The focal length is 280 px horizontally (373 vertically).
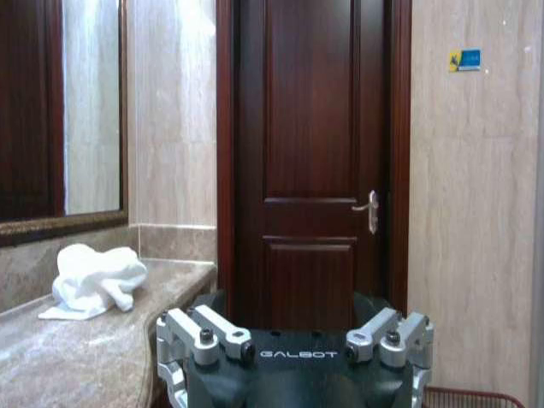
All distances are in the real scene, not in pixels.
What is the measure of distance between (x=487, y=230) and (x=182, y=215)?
4.203 ft

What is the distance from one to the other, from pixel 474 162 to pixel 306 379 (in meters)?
1.300

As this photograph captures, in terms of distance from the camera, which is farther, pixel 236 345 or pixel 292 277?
pixel 292 277

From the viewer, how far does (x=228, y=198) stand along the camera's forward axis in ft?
3.967

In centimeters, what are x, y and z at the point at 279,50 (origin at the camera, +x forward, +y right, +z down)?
(128.9, 3.6, -53.3)

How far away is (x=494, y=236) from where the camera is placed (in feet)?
3.627

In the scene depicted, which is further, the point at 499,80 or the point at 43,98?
the point at 43,98

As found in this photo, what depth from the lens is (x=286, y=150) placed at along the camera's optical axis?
1.294 m

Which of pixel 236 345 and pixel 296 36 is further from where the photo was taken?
pixel 296 36

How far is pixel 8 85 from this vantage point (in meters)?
1.411

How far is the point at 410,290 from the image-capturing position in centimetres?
114.7

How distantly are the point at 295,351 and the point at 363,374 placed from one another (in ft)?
0.101

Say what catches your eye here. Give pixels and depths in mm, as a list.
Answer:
- towel (95, 277): 721 mm

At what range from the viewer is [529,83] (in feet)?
3.568

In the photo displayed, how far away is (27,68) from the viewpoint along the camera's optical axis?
4.582 feet

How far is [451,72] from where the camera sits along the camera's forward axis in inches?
44.12

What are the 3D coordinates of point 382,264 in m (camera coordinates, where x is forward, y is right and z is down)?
(1.220, 0.493, 0.201)

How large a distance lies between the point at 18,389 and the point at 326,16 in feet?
4.448
